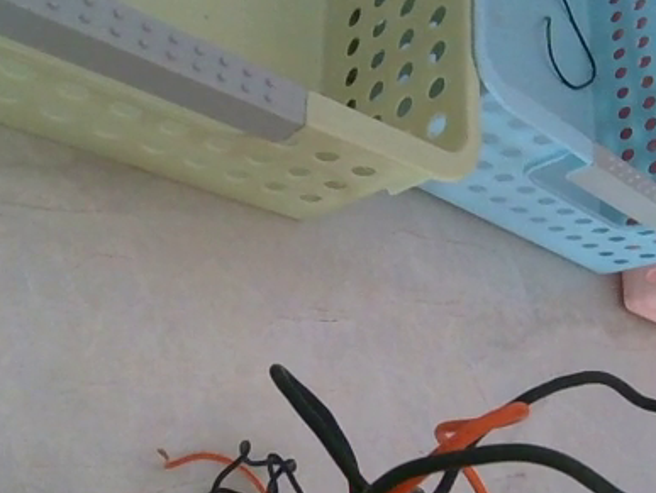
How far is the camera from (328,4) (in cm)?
30.4

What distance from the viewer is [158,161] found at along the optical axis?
0.222 meters

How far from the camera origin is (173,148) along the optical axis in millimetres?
212

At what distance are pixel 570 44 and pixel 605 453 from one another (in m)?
0.255

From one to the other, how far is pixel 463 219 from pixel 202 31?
14.8cm

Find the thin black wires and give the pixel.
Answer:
[611, 383]

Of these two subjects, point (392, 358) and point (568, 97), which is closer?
point (392, 358)

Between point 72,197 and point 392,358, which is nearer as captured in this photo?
point 72,197

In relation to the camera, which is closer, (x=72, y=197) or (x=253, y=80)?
(x=253, y=80)

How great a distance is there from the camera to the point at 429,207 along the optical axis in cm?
31.4

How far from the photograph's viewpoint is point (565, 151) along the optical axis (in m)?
0.250

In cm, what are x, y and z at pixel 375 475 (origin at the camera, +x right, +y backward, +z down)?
(1.9, -25.3, 8.9)

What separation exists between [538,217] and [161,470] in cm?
20.8

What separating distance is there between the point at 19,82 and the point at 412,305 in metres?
0.176

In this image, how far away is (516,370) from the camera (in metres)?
0.319

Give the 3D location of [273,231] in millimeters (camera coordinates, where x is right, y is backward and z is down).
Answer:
(-21, -258, -6)

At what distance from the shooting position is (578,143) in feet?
0.800

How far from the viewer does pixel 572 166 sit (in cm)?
25.4
